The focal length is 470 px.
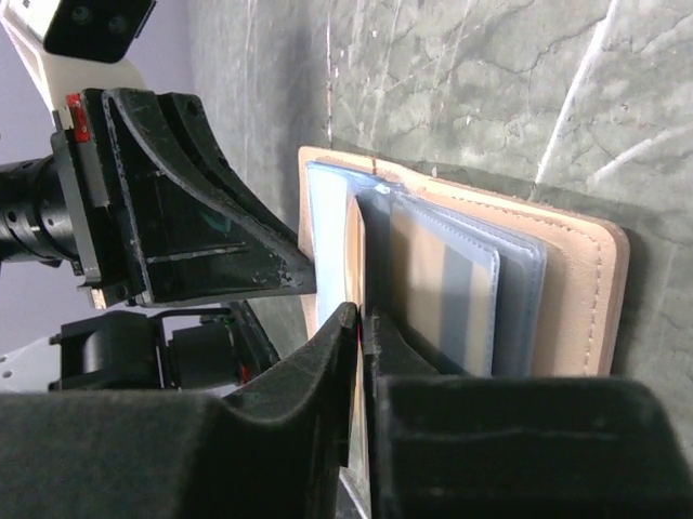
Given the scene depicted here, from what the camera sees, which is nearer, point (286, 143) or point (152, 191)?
point (152, 191)

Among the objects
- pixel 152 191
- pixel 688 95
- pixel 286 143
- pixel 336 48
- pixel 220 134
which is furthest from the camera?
pixel 220 134

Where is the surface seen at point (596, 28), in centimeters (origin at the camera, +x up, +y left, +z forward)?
(4.2, -4.5, 8.1)

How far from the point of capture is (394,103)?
151 mm

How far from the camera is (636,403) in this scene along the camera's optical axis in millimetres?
32

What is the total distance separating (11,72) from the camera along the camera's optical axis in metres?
0.578

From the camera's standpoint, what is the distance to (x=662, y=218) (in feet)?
0.243

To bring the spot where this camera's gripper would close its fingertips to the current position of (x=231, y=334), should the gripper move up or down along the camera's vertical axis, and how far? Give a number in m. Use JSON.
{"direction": "down", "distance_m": 0.053}

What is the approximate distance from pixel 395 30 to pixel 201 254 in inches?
5.27

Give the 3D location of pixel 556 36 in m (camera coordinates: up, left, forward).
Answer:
(0.044, -0.041, 0.089)

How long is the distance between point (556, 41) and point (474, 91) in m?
0.026

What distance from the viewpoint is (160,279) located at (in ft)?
0.751

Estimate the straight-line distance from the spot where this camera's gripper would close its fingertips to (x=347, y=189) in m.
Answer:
0.044

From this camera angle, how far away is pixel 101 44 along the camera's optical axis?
8.88 inches

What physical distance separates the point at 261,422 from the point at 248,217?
0.586 ft

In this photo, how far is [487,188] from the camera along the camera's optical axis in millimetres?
114

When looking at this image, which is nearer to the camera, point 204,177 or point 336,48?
point 336,48

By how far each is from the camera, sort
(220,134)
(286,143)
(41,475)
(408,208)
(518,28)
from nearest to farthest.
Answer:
(41,475), (518,28), (408,208), (286,143), (220,134)

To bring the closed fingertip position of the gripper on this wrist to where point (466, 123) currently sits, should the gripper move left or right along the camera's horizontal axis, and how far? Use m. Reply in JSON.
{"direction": "right", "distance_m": 0.025}

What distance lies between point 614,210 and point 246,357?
1.254 feet

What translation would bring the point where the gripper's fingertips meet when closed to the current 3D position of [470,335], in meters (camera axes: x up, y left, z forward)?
(0.002, -0.021, -0.051)

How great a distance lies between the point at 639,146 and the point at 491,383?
64 mm

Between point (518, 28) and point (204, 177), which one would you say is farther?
point (204, 177)

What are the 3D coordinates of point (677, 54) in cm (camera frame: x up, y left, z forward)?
(3.2, -5.1, 6.8)

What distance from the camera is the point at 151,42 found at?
617 mm

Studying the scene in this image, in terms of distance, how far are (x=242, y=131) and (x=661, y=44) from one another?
0.344 m

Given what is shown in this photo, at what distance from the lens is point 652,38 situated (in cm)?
7.2
